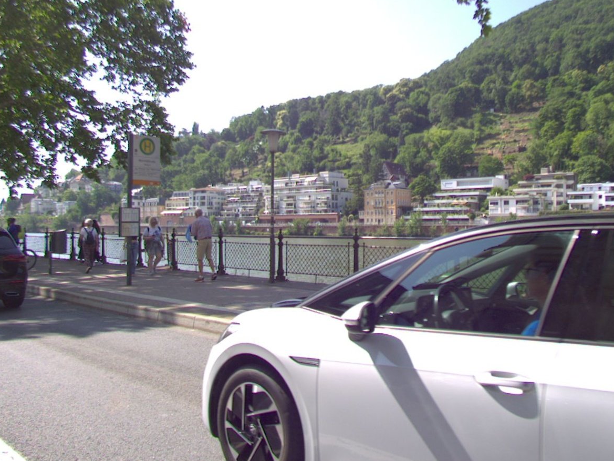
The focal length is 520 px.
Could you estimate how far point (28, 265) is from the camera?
9303 mm

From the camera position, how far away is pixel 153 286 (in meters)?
13.9

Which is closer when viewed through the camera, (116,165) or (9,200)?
(116,165)

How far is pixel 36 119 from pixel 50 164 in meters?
2.29

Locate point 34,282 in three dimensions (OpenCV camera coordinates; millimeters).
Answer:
(-4627, 840, 9307)

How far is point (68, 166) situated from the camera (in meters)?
23.6

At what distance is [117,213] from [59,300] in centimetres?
217

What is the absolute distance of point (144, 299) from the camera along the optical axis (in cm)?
1073

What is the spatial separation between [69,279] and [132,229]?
16.3ft

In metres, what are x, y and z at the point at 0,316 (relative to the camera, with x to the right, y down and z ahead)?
(-5.31, 1.45, 9.56)

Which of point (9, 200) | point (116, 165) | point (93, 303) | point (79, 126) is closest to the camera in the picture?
point (93, 303)

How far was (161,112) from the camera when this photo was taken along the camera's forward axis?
25269 millimetres

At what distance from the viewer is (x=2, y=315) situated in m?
9.79

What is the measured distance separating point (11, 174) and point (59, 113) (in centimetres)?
760

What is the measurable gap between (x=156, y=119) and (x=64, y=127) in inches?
237

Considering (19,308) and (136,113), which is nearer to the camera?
(19,308)

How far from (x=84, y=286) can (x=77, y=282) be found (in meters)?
1.61

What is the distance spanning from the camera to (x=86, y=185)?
78.8ft

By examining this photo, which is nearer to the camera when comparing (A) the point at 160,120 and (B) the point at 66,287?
(B) the point at 66,287

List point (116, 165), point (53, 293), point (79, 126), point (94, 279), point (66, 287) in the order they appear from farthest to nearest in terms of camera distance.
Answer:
point (116, 165) > point (79, 126) > point (94, 279) > point (66, 287) > point (53, 293)

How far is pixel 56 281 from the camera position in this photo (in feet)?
50.0

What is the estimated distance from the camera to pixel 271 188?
505 inches

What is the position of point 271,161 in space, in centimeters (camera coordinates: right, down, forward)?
(-82, -166, 1282)
